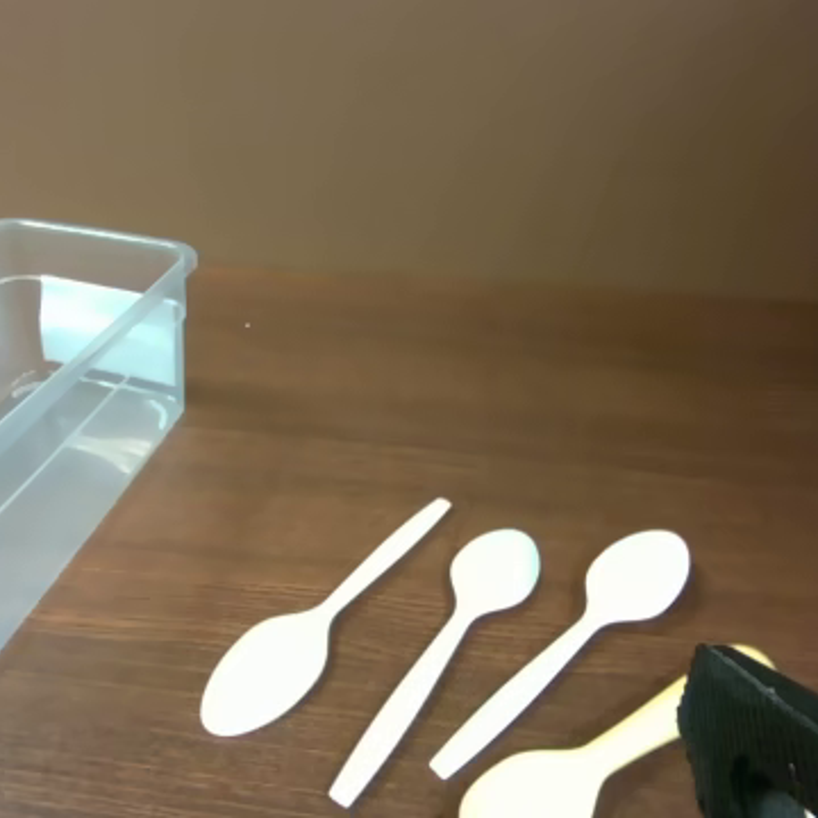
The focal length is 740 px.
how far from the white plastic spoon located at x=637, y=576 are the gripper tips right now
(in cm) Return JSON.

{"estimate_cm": 28.5}

